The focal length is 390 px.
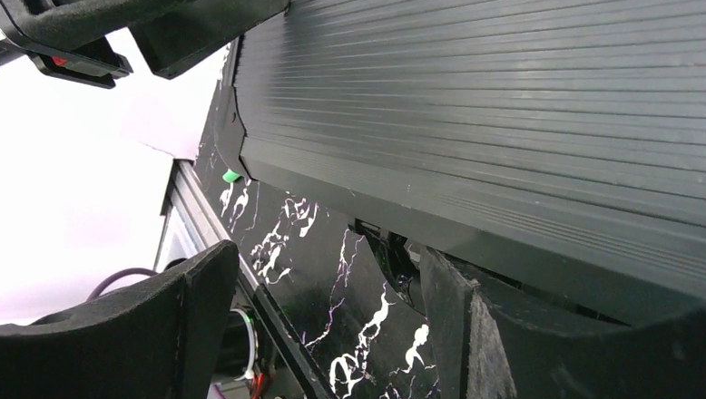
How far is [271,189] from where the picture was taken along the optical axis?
37.7 cm

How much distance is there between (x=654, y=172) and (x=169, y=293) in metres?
0.10

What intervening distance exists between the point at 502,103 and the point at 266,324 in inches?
12.38

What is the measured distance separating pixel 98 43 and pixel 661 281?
192 millimetres

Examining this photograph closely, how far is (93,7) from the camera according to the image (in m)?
0.12

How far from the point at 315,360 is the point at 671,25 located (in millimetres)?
296

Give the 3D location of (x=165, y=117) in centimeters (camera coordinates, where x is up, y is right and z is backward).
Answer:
(11.2, -25.6, -53.2)

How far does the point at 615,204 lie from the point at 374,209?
0.234 feet

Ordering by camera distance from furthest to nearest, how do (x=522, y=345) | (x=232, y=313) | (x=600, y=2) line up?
1. (x=232, y=313)
2. (x=600, y=2)
3. (x=522, y=345)

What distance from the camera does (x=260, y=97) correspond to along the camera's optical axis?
201 mm

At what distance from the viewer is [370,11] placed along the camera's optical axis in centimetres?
14.2

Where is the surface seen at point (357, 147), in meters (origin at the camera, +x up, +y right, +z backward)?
(0.018, 0.002, -0.139)

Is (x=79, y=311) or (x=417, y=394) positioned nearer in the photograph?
(x=79, y=311)

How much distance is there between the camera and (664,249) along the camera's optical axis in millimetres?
71

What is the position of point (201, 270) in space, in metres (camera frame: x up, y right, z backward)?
(-0.020, -0.043, -0.112)

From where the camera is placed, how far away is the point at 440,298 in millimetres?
115

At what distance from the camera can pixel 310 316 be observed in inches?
12.43

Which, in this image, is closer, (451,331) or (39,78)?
(451,331)

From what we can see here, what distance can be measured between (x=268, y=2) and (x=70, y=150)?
439 millimetres

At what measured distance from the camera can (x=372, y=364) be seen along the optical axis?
261 millimetres

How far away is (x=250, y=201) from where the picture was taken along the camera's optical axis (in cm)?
40.9

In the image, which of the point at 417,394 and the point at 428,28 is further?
the point at 417,394

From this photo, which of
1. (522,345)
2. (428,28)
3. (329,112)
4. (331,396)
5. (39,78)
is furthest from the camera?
(39,78)
